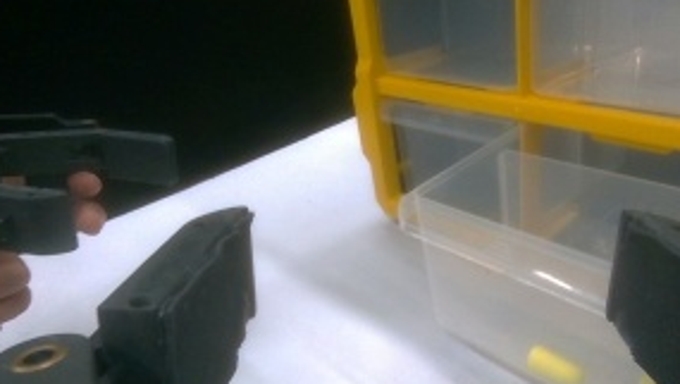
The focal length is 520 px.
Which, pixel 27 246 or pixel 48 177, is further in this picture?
pixel 48 177

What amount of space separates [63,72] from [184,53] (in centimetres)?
11.2

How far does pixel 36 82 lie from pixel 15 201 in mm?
341

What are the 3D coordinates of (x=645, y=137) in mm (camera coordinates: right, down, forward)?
(141, -25, 227)

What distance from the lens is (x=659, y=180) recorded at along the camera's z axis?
238 millimetres

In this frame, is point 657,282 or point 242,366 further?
point 242,366

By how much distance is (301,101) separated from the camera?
64.1cm

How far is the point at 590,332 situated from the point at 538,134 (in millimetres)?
125

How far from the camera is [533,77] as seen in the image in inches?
10.80

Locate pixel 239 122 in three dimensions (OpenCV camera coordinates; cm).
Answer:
(-11.1, -7.8, 59.9)

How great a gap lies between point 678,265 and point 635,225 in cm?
1.3

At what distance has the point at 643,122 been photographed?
0.227 metres

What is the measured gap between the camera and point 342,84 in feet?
2.195

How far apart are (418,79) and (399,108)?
0.025m

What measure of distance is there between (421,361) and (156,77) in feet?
1.305

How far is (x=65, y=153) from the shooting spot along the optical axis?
0.884 feet

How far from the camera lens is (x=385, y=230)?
41.2 cm

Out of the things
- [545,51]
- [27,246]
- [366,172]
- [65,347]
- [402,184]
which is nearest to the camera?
[65,347]

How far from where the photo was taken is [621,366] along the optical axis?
0.185 metres

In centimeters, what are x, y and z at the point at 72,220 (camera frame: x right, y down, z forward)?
(-9.8, 1.1, 20.0)

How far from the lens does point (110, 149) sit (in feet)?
0.897

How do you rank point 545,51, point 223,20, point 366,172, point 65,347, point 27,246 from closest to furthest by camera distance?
point 65,347
point 27,246
point 545,51
point 366,172
point 223,20

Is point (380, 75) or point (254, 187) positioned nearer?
point (380, 75)
